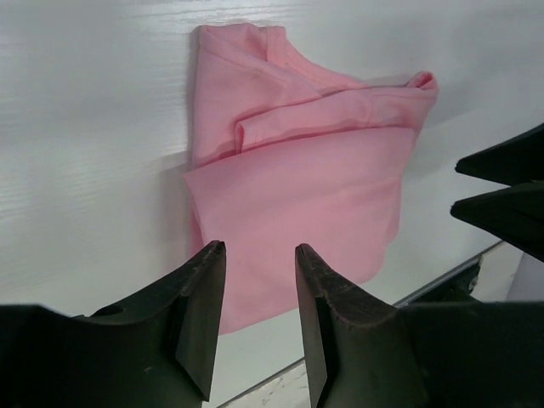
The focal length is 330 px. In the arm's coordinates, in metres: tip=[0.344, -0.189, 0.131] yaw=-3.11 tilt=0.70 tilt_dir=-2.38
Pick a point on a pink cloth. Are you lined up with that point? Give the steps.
Pink cloth: pixel (303, 148)
Spot straight below the gripper: (185, 177)
Gap right in the image ≈ 0.093 m
Gap up in the image ≈ 0.008 m
Image right, in the arm's axes = (cos(yaw), sin(yaw)) = (cos(-3.11), sin(-3.11)) = (-1.000, -0.032)
Image up, in the arm's axes = (-sin(yaw), cos(yaw)) = (0.032, -1.000)
Move = gap right × image right + gap up × image up = 0.093 × (-1.000, -0.032) + 0.008 × (0.032, -1.000) = (-0.093, -0.011) m
Goal = tip + move = (0.344, -0.189) + (-0.093, -0.011) = (0.251, -0.200) m
Distance to move = √((-0.093)² + (-0.011)²) = 0.094 m
Lined up (within 0.02 m)? 0.094 ≥ 0.02, so no
